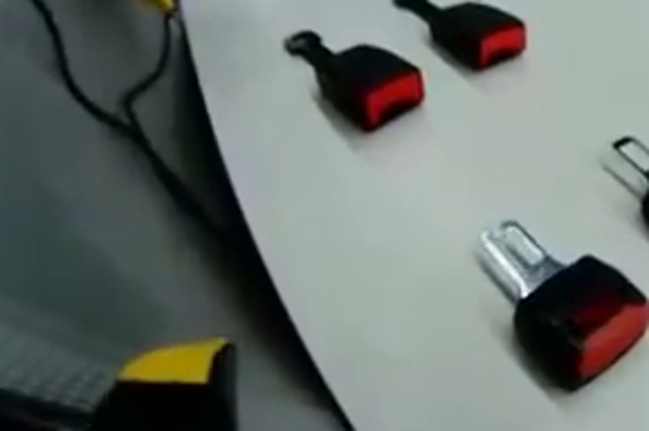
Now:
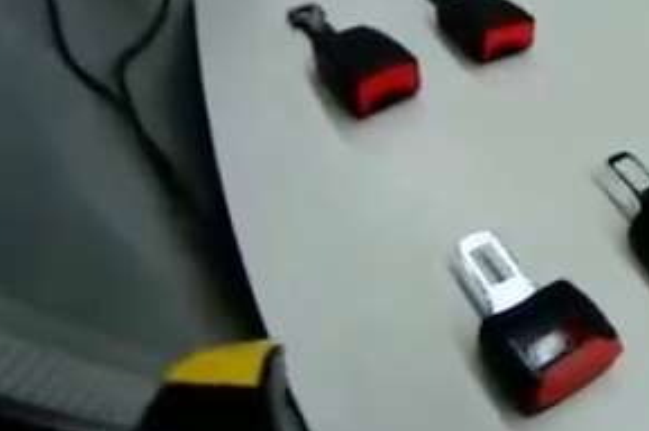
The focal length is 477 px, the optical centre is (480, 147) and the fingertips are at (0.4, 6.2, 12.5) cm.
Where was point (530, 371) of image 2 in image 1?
[571, 344]
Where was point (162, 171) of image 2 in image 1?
[175, 190]
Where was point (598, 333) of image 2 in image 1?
[629, 301]
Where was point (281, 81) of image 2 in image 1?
[287, 103]
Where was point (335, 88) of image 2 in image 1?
[341, 105]
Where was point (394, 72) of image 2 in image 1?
[398, 84]
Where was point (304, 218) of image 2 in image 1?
[326, 227]
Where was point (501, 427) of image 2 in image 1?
[546, 403]
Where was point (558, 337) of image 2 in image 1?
[592, 310]
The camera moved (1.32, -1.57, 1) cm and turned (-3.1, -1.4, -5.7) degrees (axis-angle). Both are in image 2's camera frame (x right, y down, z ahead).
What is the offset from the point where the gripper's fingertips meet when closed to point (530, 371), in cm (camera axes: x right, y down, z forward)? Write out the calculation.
In image 1: (571, 344)
Lens distortion: too large to triangulate
Estimated depth ~ 17.1 cm
Right of the camera ~ 2.0 cm
Down from the camera ~ 8.7 cm
From the fingertips = (right, down, depth) - fingertips = (2.0, 8.7, 17.1) - (0.4, 6.2, 12.5) = (1.6, 2.5, 4.6) cm
Between the fingers? no
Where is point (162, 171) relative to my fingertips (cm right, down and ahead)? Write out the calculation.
In image 1: (175, 190)
Lens distortion: too large to triangulate
Estimated depth ~ 23.0 cm
Right of the camera ~ -18.3 cm
Down from the camera ~ 1.4 cm
From the fingertips = (right, down, depth) - fingertips = (-18.3, 1.4, 23.0) - (0.4, 6.2, 12.5) = (-18.7, -4.8, 10.5) cm
Between the fingers? no
